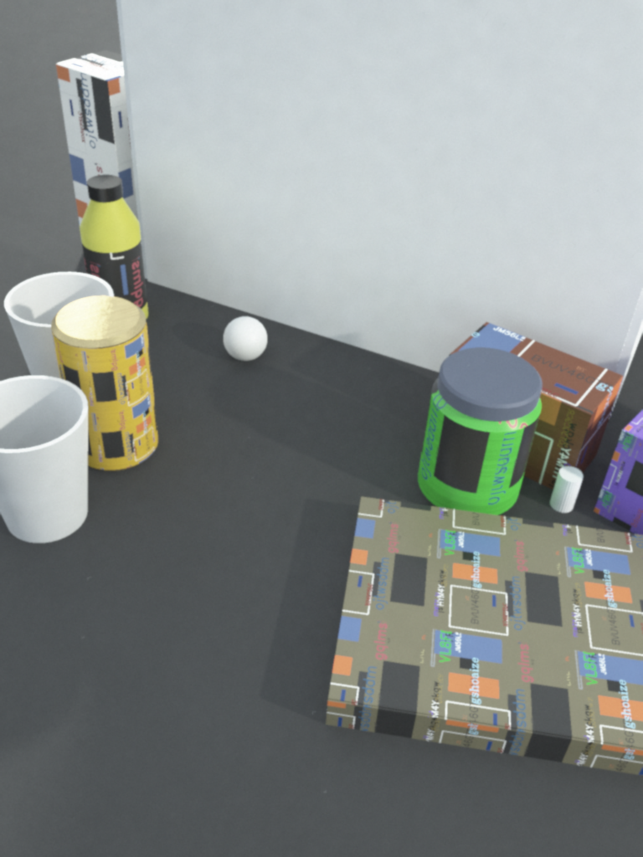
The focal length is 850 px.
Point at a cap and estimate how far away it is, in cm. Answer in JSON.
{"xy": [566, 489], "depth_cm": 63.0}
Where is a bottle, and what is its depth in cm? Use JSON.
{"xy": [113, 241], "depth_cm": 75.2}
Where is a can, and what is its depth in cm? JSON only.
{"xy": [110, 377], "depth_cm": 59.8}
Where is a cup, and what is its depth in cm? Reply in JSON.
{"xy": [46, 470], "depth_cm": 54.7}
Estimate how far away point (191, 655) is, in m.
0.530
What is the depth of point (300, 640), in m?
0.543
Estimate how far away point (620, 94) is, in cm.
58.0
